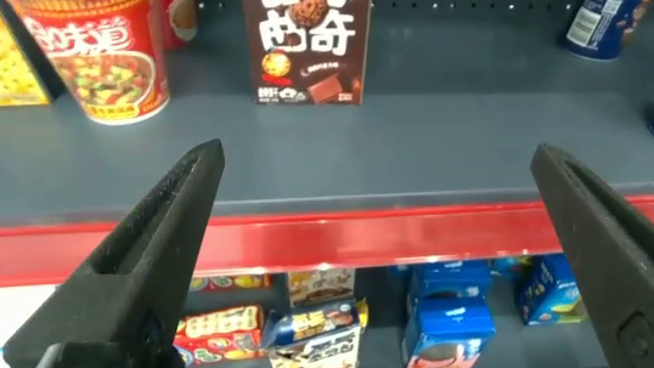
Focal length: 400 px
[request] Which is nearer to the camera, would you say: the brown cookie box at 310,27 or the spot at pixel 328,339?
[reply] brown cookie box at 310,27
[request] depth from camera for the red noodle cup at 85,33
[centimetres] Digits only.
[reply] 25.0
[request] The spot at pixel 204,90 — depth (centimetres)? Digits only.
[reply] 33.8
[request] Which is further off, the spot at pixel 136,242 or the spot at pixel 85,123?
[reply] spot at pixel 85,123
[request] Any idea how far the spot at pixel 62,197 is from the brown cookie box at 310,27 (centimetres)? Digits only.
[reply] 19.4
